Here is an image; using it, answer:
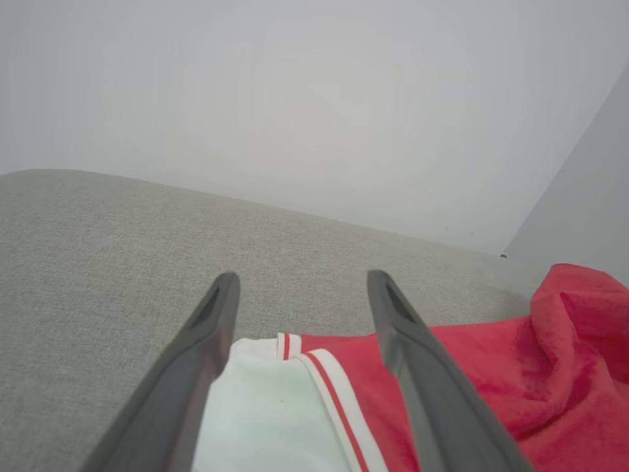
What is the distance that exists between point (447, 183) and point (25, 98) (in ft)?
2.641

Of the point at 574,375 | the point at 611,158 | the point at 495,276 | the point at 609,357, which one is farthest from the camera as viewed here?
the point at 611,158

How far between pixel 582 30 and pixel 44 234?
819mm

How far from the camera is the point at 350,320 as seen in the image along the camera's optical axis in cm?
26.3

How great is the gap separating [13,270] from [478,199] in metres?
0.753

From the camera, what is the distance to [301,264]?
0.312m

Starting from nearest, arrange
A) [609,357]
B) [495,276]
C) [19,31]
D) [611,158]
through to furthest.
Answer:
[609,357] < [495,276] < [19,31] < [611,158]

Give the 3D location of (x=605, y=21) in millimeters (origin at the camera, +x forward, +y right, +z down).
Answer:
(513, 497, -365)

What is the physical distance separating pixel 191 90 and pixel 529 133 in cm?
63.7

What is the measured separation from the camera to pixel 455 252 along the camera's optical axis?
39.1 centimetres

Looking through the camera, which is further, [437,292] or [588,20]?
[588,20]

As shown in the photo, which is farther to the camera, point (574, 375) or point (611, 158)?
point (611, 158)

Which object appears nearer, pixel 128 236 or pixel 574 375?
pixel 574 375

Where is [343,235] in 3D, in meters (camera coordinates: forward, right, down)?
(0.372, 0.033, 0.000)

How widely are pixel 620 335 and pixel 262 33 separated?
58.0cm

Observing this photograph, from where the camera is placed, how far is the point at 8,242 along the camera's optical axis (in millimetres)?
258

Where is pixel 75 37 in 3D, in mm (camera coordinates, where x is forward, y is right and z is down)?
(476, -380, -317)

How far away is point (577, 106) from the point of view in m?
0.592

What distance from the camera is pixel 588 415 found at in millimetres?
206

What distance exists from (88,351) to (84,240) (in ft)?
0.407

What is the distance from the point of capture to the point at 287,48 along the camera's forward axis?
507 millimetres

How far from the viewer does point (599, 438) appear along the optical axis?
19.7 cm

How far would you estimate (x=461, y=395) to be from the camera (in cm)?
5.7
